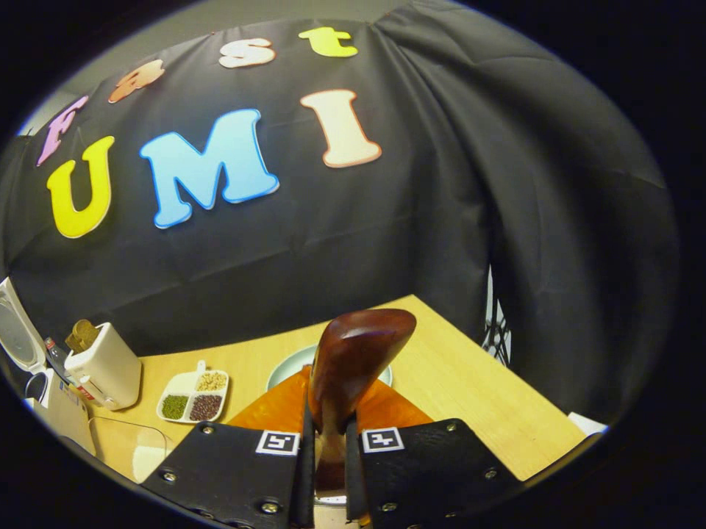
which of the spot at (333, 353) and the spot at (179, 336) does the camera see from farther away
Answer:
the spot at (179, 336)
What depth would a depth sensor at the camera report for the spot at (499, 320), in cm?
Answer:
approx. 69.6 cm
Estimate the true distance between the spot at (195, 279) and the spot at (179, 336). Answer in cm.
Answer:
approx. 22.1 cm
